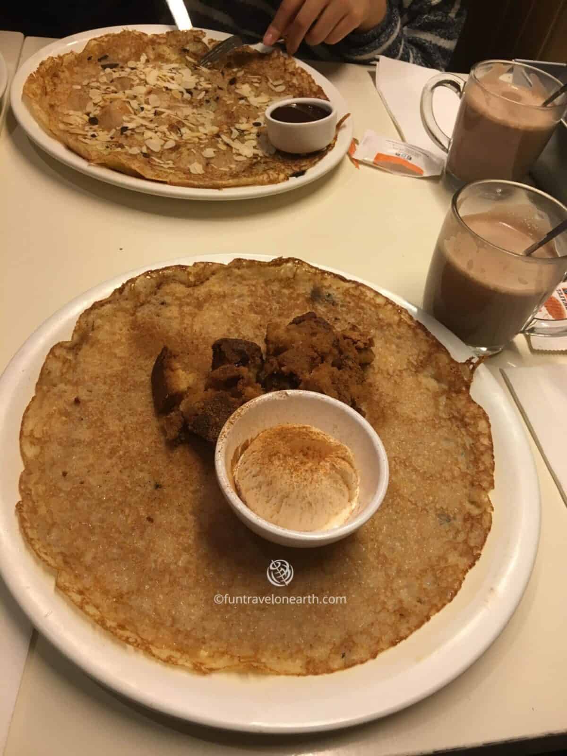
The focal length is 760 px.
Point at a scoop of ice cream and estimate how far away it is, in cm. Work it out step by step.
Pixel: (298, 478)
Edges: (236, 461), (357, 494)
Size in the image = sqrt((357 - 236)**2 + (494 - 461)**2) = 125 px
Actual size ~ 6.9 cm
Distance from the camera = focal length * actual size / size in the image = 760 * 6.9 / 125 = 42.0 cm
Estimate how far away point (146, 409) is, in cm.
47.2
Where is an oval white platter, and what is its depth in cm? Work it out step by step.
Pixel: (150, 184)
Edges: (11, 100), (340, 160)
Size in the image = sqrt((340 - 11)**2 + (160 - 100)**2) = 334 px
Actual size ~ 27.5 cm
Distance from the camera = focal length * actual size / size in the image = 760 * 27.5 / 334 = 62.6 cm
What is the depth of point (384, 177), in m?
0.688
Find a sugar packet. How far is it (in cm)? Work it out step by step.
Pixel: (398, 157)
Edges: (357, 146), (442, 169)
Size in the image = sqrt((442 - 357)**2 + (169 - 146)**2) = 88 px
Actual size ~ 8.1 cm
Distance from the camera = focal length * actual size / size in the image = 760 * 8.1 / 88 = 70.0 cm
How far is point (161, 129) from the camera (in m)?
0.661
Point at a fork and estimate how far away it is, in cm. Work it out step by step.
Pixel: (225, 49)
Edges: (199, 61), (282, 37)
Size in the image = sqrt((282 - 199)**2 + (61 - 37)**2) = 86 px
Actual size ~ 8.5 cm
Distance from the camera = focal length * actual size / size in the image = 760 * 8.5 / 86 = 75.1 cm
